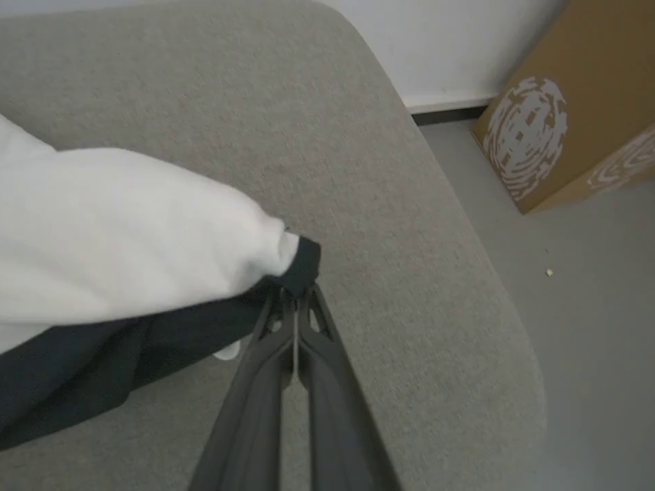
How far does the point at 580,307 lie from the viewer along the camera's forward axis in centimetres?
78.1

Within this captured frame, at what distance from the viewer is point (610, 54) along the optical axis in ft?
1.942

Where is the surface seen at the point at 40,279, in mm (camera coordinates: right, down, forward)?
(-120, 15, 128)

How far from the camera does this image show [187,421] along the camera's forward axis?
0.170 m

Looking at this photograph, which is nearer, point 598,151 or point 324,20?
point 324,20

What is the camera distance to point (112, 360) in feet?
0.513

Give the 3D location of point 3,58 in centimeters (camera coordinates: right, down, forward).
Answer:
(-27.4, -15.9, 24.9)

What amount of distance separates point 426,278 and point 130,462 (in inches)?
8.16

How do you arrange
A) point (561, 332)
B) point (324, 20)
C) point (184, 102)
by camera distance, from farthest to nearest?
point (561, 332), point (324, 20), point (184, 102)

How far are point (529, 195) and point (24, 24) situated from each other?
3.034 ft

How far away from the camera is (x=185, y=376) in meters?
0.179

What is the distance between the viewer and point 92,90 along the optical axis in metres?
0.248

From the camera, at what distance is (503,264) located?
0.780m

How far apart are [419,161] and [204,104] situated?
7.37 inches

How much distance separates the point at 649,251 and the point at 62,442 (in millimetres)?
1196

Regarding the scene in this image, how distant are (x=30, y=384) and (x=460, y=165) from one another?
922 mm

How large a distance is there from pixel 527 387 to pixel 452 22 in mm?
644

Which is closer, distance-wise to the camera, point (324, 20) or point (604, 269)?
point (324, 20)

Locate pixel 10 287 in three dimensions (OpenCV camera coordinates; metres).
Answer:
(-0.134, 0.018, 0.127)

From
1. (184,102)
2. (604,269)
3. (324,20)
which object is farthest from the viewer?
(604,269)

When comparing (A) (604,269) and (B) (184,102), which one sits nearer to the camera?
(B) (184,102)

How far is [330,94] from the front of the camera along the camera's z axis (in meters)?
0.312

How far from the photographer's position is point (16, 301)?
0.128m
